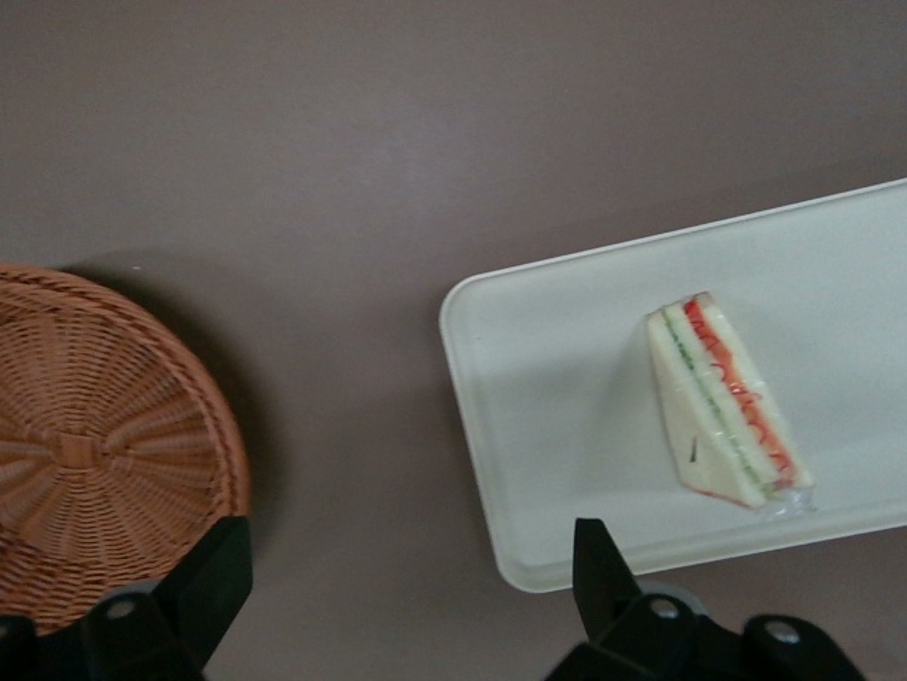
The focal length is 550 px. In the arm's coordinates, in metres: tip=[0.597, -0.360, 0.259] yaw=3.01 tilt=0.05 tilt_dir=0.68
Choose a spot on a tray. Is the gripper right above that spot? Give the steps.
Tray: pixel (567, 369)
Spot straight below the gripper: (450, 351)
Error right in the picture: about 0.087 m
Error up in the picture: about -0.017 m
Picture right, in the arm's axes = (cos(yaw), sin(yaw)) = (cos(3.01), sin(3.01)) = (-0.991, 0.131)
Picture up, in the arm's axes = (-sin(yaw), cos(yaw)) = (-0.131, -0.991)
Move = error right * picture right + error up * picture up = 0.087 * (-0.991, 0.131) + (-0.017) * (-0.131, -0.991) = (-0.084, 0.028) m
New position = tip + move = (0.597, -0.360) + (-0.084, 0.028) = (0.513, -0.332) m
Distance to move = sqrt((-0.084)^2 + 0.028^2) = 0.089 m
Lined up (within 0.02 m)? 0.089 >= 0.02, so no
